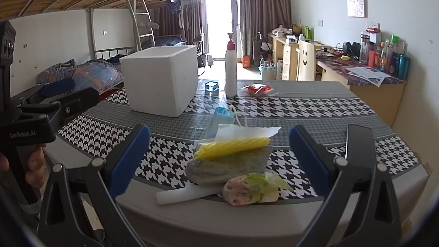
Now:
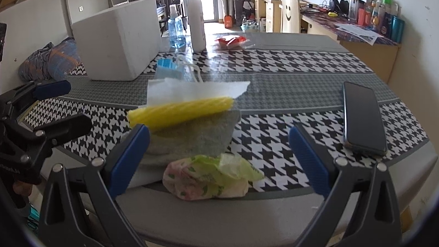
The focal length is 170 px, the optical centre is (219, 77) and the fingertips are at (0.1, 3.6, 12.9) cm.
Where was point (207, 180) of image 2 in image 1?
[255, 189]
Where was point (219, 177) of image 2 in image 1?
[263, 187]
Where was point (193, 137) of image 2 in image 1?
[242, 163]
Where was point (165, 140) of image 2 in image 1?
[221, 165]
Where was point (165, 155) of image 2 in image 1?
[222, 175]
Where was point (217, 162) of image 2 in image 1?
[264, 176]
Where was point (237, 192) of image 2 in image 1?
[271, 198]
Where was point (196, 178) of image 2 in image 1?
[248, 188]
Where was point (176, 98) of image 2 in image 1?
[235, 137]
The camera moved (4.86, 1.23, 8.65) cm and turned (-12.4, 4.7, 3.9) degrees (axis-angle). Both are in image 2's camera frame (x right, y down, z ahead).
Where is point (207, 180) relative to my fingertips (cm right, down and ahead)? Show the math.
In image 1: (255, 189)
Lens distortion: too large to triangulate
Estimated depth ~ 12.4 cm
Right of the camera ~ -1.0 cm
Down from the camera ~ 8.7 cm
Offset = (right, down, depth) - fingertips = (-1.0, 8.7, 12.4) - (0.1, 3.6, 12.9) = (-1.1, 5.1, -0.5) cm
Would the fingertips close on that exact spot? no
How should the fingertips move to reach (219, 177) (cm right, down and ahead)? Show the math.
In image 1: (263, 187)
Lens distortion: too large to triangulate
Estimated depth ~ 12.4 cm
Right of the camera ~ 0.0 cm
Down from the camera ~ 8.4 cm
Offset = (right, down, depth) - fingertips = (0.0, 8.4, 12.4) - (0.1, 3.6, 12.9) = (-0.1, 4.8, -0.5) cm
Would the fingertips close on that exact spot? no
